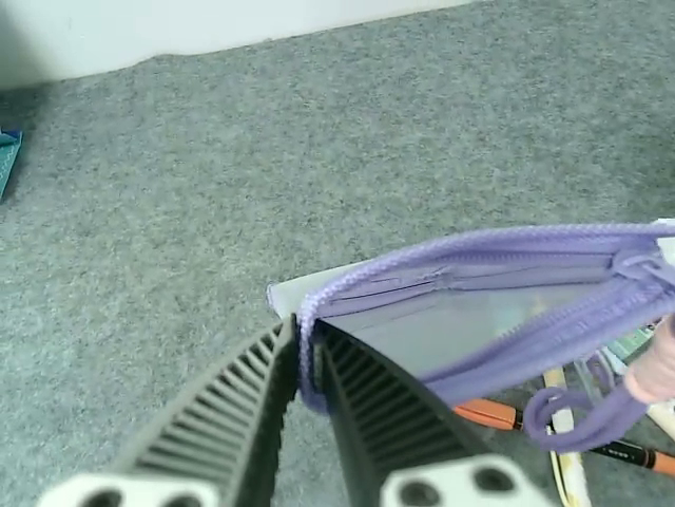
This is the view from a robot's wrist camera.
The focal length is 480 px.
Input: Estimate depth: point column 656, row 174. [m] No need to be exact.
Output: 0.35
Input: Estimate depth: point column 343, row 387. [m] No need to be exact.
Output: 0.10
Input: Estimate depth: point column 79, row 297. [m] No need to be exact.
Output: 0.34
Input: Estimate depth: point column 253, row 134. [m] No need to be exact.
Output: 0.40
